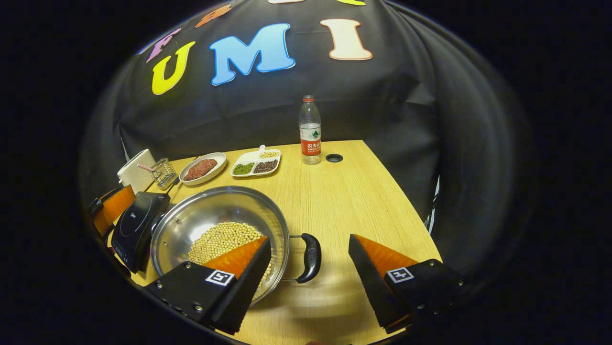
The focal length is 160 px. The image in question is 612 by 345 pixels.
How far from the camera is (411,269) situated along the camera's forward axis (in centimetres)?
6.3

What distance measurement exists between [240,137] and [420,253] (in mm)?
713

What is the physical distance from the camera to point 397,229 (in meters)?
0.236

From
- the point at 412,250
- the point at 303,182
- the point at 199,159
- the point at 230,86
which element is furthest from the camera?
the point at 199,159

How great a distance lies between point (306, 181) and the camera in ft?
1.291

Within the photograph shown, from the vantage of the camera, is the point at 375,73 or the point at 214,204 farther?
the point at 375,73

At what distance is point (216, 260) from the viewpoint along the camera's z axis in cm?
8.6

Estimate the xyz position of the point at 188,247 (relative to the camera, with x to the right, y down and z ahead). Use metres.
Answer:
(-0.239, 0.164, 0.206)

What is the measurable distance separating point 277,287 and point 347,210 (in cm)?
21.1

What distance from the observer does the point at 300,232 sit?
10.42 inches

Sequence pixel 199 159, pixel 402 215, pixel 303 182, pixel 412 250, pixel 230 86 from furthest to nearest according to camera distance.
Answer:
pixel 199 159, pixel 230 86, pixel 303 182, pixel 402 215, pixel 412 250

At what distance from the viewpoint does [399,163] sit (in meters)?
0.560

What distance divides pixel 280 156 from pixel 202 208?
1.086 feet

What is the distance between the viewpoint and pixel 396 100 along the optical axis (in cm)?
44.5

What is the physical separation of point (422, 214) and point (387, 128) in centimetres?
52.5

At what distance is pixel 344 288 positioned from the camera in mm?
160

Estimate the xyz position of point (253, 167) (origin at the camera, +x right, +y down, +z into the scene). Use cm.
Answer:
(-16.4, -3.0, 45.2)

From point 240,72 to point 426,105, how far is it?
2.375 feet

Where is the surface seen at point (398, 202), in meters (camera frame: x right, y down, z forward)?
(0.199, 0.066, 0.290)

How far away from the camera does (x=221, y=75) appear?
0.415 metres

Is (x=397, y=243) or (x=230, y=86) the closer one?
(x=397, y=243)

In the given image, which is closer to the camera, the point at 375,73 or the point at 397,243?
the point at 397,243

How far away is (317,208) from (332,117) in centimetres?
39.6
